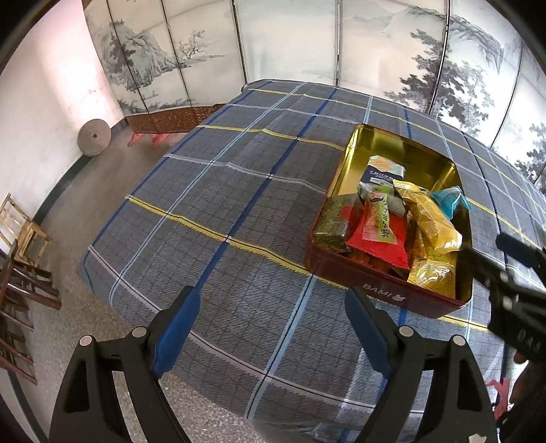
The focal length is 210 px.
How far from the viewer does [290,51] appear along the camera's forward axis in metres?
0.755

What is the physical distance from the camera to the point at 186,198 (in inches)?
10.81

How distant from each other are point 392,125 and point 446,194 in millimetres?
269

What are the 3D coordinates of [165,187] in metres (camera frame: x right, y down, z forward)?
(-0.166, -0.068, 0.293)

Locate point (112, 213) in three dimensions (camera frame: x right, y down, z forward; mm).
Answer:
(-264, -30, 275)

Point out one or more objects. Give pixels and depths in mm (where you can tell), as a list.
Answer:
- plaid cloth [212,211]: 257 mm
- round stone disc [94,138]
- blue-wrapped snack [449,200]: 177 mm

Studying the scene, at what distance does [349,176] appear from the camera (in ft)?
0.904

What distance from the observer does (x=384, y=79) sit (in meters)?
0.697

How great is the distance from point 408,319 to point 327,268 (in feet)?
0.348

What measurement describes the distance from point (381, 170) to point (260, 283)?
20.4cm

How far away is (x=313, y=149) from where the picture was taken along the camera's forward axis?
0.315m

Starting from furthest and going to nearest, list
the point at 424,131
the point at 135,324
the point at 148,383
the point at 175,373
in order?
the point at 424,131, the point at 135,324, the point at 175,373, the point at 148,383

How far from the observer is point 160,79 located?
105.7 cm

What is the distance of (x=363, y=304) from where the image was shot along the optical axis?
0.287 ft

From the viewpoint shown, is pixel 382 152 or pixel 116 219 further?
pixel 382 152

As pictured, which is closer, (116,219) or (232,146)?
(116,219)

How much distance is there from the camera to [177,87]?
1.109 meters

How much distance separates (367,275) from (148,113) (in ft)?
6.477
